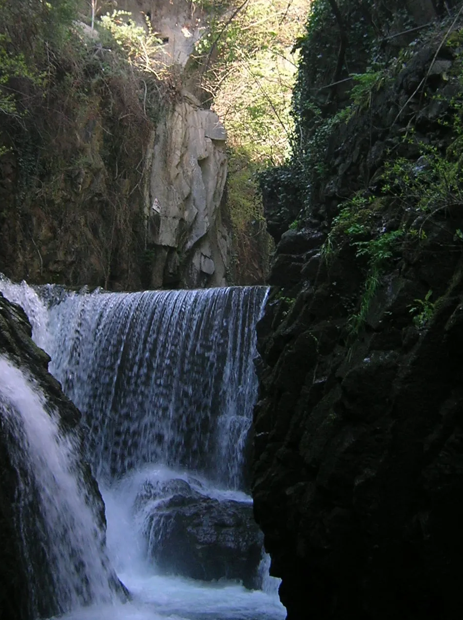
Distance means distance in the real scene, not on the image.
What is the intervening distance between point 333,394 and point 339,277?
1.02 metres

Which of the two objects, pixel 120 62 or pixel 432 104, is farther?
pixel 120 62

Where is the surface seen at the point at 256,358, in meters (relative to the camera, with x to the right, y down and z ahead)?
(0.33, 0.64, 11.35)

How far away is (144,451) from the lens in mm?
13228

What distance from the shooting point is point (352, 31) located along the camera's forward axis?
1082 centimetres

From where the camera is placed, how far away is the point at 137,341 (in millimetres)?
13891

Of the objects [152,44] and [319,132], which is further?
[152,44]

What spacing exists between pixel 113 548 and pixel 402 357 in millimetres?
6528

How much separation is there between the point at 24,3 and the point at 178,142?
5515 millimetres

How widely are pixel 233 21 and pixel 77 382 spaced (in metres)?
11.6

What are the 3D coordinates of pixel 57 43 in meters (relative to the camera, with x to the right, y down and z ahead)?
(-3.75, -5.77, 17.65)

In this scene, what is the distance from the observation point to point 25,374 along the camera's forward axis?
10.1 metres

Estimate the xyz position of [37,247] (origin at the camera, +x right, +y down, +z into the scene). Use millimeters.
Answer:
(-3955, -1278, 16927)

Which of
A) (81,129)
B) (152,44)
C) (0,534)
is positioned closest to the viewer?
(0,534)

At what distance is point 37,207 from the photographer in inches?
669

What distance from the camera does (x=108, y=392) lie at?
45.1 feet

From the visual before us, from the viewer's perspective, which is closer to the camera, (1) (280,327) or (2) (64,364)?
(1) (280,327)

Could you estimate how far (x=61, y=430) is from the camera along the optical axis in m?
10.0

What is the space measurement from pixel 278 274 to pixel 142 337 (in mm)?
6017

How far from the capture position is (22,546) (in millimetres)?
8492

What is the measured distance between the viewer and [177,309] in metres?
13.9

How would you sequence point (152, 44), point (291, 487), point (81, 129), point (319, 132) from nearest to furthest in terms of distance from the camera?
1. point (291, 487)
2. point (319, 132)
3. point (81, 129)
4. point (152, 44)

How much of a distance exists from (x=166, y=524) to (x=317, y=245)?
187 inches
